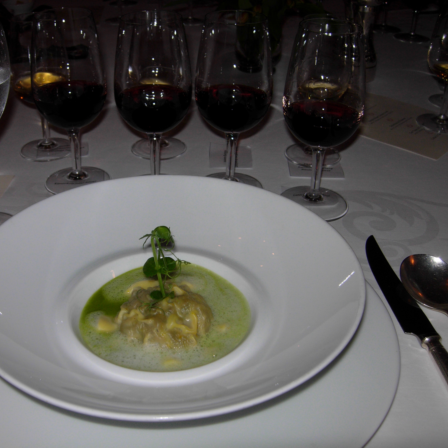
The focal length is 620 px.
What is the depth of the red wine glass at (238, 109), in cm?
54.8
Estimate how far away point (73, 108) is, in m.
0.524
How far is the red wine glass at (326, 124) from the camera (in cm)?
51.9
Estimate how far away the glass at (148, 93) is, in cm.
54.5
